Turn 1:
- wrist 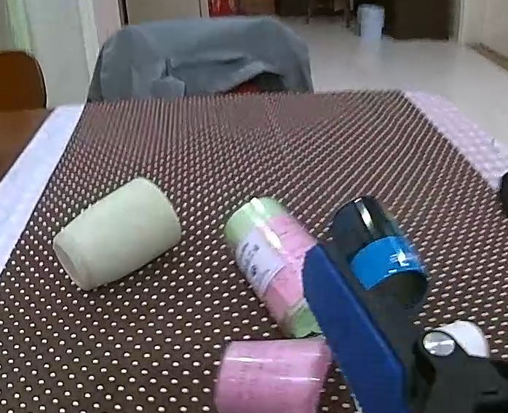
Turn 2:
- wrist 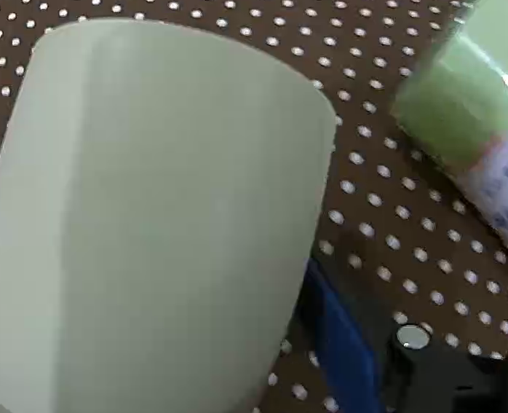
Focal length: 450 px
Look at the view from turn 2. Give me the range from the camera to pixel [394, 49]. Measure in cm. I'd say 18.2 centimetres.
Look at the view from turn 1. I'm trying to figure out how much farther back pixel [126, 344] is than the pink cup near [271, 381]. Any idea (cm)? About 7.6 centimetres further away.
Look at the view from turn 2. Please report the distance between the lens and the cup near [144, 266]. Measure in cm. 7.1 centimetres from the camera.
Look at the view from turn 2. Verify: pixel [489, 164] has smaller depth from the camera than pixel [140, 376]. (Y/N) N.
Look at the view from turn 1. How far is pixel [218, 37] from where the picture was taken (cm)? 99.2 centimetres, roughly.
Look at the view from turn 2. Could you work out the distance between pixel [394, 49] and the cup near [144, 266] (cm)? Somewhere around 15.6 centimetres.
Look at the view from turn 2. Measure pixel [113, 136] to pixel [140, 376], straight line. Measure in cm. I get 4.2 centimetres.
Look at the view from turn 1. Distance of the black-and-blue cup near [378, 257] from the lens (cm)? Its depth is about 36.9 centimetres.
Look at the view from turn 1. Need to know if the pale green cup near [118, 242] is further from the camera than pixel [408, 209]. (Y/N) N.
